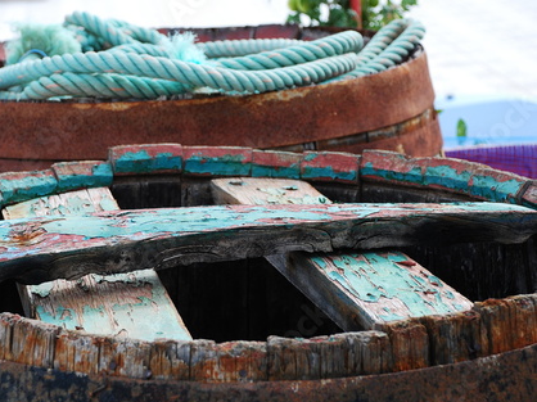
Q1. Looking at this photo, is the wooden plank at <348, 271> or the coiled rope at <190, 62> farther from where the picture was taken? Reply in plain English.
A1. The coiled rope is the more distant one.

Q2. The wooden plank at <348, 271> and the coiled rope at <190, 62>: distance? Reply in plain English.
A2. Best guess: 78cm.

